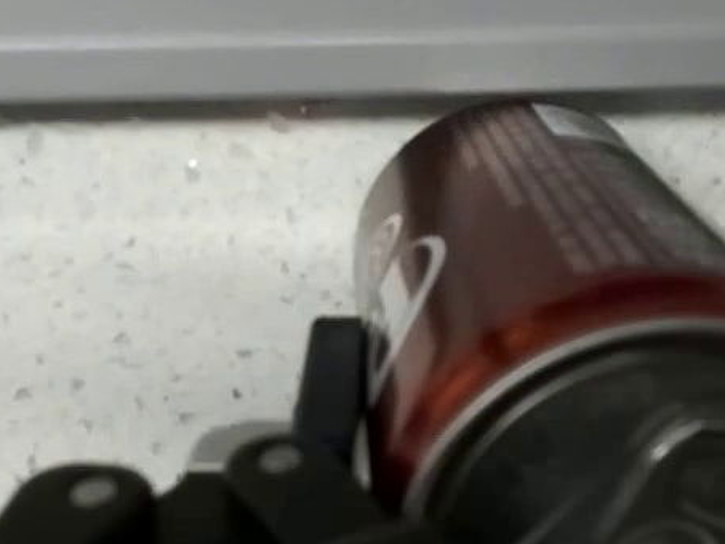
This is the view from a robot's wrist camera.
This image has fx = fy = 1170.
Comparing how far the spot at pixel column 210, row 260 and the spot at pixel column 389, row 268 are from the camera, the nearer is the spot at pixel column 389, row 268.
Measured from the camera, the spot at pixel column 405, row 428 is 5.1 in away.
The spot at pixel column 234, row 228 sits 8.8 in from the camera.
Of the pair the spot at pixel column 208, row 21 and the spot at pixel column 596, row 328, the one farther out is the spot at pixel column 208, row 21.
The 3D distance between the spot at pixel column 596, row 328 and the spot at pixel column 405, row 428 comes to 0.9 in.
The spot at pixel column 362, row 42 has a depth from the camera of 7.7 in.
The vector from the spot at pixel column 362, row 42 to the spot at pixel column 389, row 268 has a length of 1.8 in.
